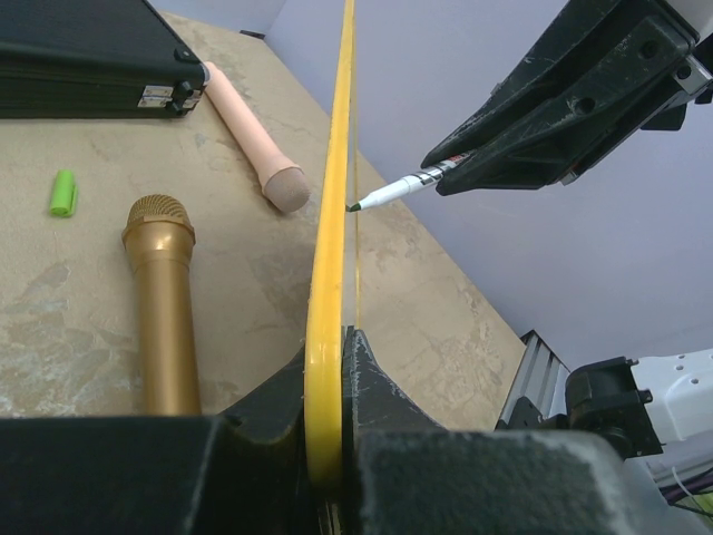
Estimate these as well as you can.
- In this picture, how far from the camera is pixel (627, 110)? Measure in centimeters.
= 22.6
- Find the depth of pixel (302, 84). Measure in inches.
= 31.8
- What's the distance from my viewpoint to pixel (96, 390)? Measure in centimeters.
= 25.2
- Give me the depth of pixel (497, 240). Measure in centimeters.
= 71.4
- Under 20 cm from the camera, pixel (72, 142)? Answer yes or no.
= No
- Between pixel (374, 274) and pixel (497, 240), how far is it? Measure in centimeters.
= 28.2
